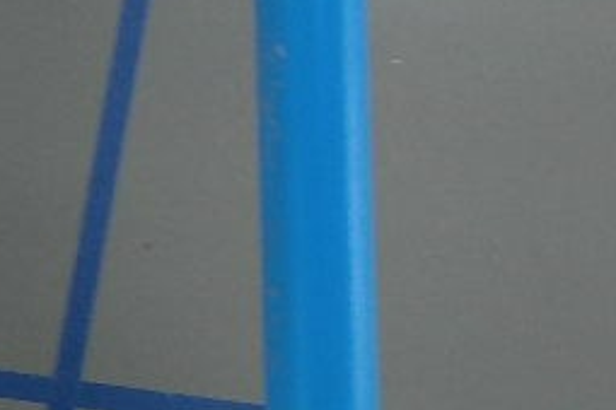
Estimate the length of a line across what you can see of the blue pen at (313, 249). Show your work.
Physical span ≈ 1.4 cm
Opposite edges: (265, 251), (374, 248)
Apparent span = √((374 − 265)² + (251 − 248)²) = 109 px
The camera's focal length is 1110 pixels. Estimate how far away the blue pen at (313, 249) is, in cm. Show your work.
Distance from the camera = focal length × physical span ÷ apparent span = 1110 × 1.4 ÷ 109 = 14.3 cm
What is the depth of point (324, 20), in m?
0.143
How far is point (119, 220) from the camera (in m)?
0.425
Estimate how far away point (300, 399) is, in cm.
14.3
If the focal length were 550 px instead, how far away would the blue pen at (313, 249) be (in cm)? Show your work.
Distance from the camera = focal length × physical span ÷ apparent span = 550 × 1.4 ÷ 109 = 7.1 cm
